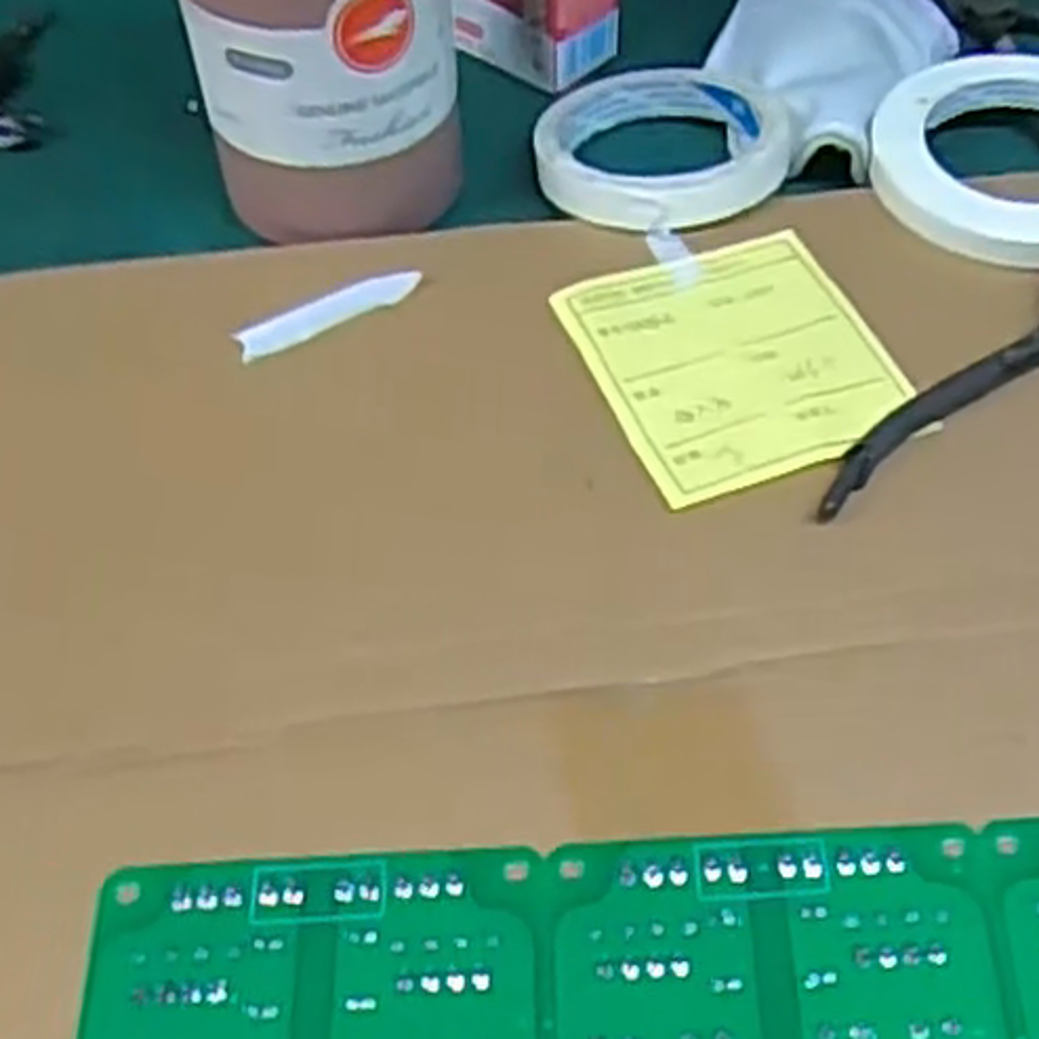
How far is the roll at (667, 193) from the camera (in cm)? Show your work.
Opposite edges: (532, 154), (792, 143)
Physical size ≈ 10.0 cm
Size in the image = √((792 - 532)² + (154 - 143)²) = 260 px
Focal length ≈ 1420 px
Depth = focal length × physical size / size in the image = 1420 × 10.0 / 260 = 54.6 cm
